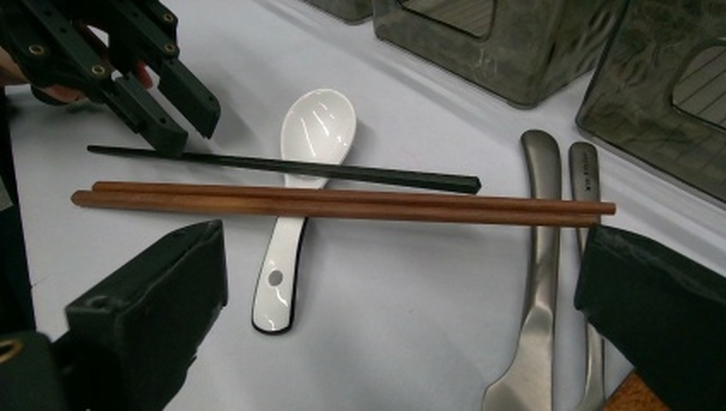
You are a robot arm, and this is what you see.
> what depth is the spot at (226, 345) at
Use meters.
0.144 m.
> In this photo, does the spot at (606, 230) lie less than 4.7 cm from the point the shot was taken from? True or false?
False.
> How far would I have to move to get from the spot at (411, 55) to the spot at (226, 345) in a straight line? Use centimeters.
22.8 cm.
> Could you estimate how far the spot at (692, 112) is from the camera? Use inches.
6.0 in.
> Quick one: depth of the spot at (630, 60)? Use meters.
0.162 m.
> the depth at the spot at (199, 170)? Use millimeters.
215 mm.
